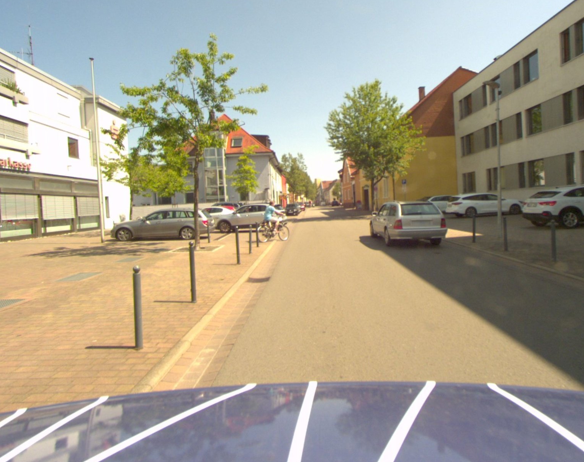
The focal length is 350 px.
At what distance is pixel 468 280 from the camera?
6.74 m

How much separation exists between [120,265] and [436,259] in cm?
889

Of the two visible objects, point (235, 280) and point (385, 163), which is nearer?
point (235, 280)

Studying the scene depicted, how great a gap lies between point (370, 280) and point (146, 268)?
6.37 meters

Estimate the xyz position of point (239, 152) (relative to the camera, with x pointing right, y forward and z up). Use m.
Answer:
(-5.74, 38.75, 8.80)

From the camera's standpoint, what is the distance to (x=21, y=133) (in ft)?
62.7

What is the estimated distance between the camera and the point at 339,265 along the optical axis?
893 cm

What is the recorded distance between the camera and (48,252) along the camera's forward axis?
14.0 m

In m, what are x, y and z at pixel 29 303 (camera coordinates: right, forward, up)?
(-4.68, 6.69, -1.28)

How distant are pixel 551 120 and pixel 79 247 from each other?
24944 mm

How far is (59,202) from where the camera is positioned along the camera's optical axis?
21082mm

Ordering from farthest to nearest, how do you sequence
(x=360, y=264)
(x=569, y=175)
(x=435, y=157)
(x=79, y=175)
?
(x=435, y=157), (x=79, y=175), (x=569, y=175), (x=360, y=264)

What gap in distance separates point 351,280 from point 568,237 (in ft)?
28.0

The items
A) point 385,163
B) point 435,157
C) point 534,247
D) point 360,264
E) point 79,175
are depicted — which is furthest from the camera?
point 435,157

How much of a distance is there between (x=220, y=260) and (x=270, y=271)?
2.26 meters

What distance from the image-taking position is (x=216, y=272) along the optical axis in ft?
30.2

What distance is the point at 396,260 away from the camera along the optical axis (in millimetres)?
9088

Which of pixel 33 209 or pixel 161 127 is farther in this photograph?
pixel 33 209

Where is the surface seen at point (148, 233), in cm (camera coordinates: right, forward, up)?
(-636, 1609, -5)

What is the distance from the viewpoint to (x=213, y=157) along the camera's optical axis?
3790cm

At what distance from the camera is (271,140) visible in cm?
4532

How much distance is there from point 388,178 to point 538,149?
11867 mm

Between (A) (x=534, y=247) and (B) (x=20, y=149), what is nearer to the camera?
(A) (x=534, y=247)
